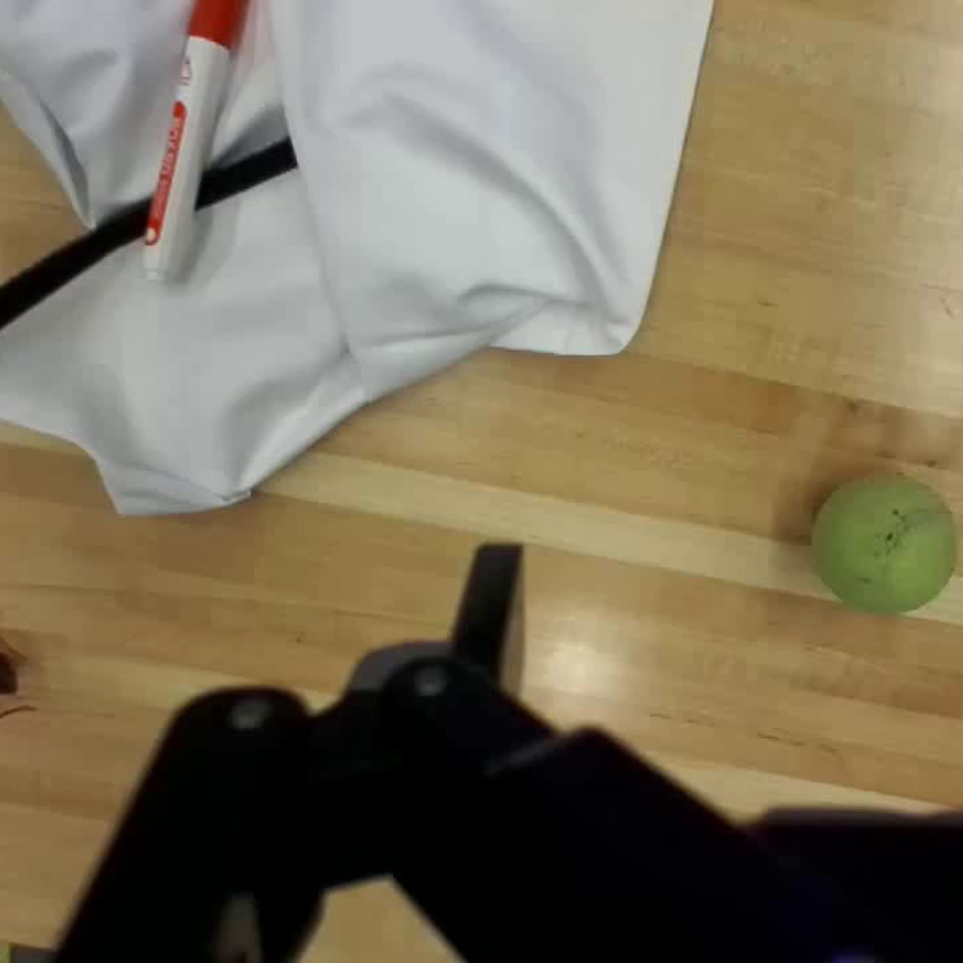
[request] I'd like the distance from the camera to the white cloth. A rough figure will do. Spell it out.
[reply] Forty centimetres.
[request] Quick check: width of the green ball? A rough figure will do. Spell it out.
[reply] Seven centimetres.
